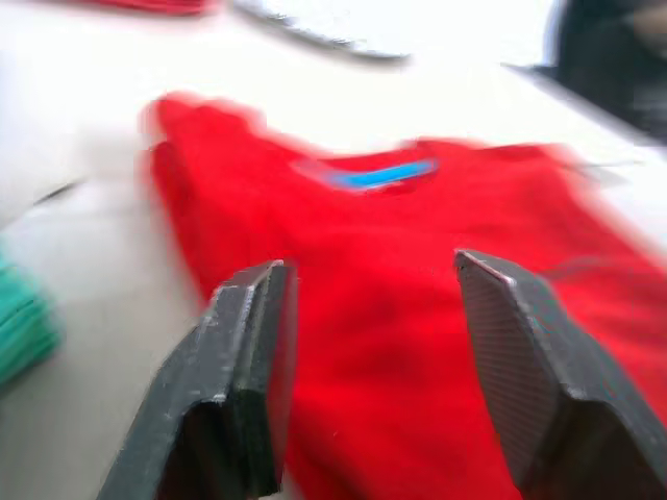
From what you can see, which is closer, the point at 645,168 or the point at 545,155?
the point at 545,155

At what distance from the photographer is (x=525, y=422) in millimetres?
64

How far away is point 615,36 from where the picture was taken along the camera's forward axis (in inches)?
32.84

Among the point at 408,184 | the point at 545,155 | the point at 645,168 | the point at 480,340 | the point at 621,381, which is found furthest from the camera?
the point at 645,168

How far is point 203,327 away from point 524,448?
0.178 feet

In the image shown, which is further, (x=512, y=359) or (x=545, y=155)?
(x=545, y=155)

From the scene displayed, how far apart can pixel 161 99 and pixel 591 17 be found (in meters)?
0.989

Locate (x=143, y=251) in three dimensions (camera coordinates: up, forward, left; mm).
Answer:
(-2, 142, 66)

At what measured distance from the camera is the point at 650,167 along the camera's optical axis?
0.412 metres

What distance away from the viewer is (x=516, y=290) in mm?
70

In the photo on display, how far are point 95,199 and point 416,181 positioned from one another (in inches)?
6.12

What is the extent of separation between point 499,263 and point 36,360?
0.386 ft

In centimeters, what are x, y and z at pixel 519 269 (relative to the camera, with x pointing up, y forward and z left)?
(-0.4, 7.7, -3.5)

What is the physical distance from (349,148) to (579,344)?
20.5cm

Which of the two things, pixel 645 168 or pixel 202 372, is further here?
pixel 645 168

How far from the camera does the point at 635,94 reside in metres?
0.821

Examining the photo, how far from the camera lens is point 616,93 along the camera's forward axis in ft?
2.693

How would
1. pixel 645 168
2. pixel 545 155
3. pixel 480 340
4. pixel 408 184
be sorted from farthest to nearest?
1. pixel 645 168
2. pixel 545 155
3. pixel 408 184
4. pixel 480 340

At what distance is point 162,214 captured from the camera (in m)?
0.156

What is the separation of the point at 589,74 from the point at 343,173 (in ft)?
2.874

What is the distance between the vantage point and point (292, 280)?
0.081 meters

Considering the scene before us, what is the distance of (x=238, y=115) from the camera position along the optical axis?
215 millimetres

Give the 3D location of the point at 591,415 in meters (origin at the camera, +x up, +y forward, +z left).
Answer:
(-0.023, 0.056, -0.035)
